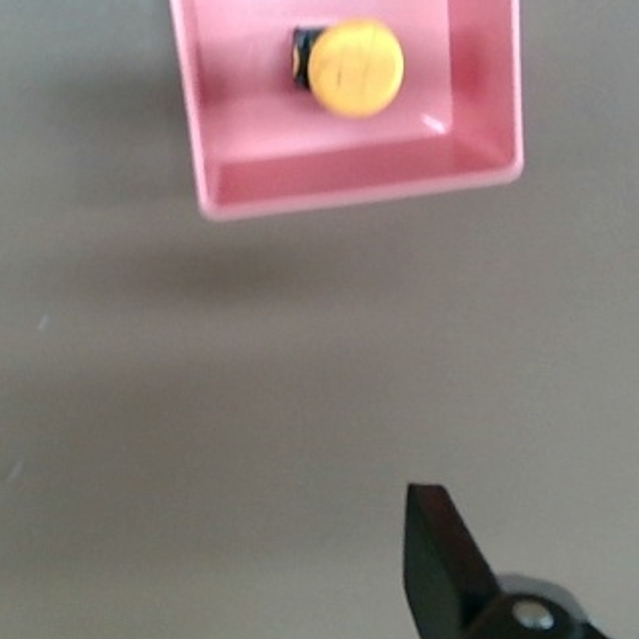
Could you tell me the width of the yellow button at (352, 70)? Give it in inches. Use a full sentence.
The width of the yellow button at (352, 70) is 1.6in.
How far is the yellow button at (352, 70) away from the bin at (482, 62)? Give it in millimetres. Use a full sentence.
The actual distance between the yellow button at (352, 70) and the bin at (482, 62) is close to 85mm.
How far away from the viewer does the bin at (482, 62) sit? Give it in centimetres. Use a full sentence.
From the lens, the bin at (482, 62) is about 36.2cm away.
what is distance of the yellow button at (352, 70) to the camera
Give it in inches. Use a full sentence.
The camera is separated from the yellow button at (352, 70) by 12.3in.
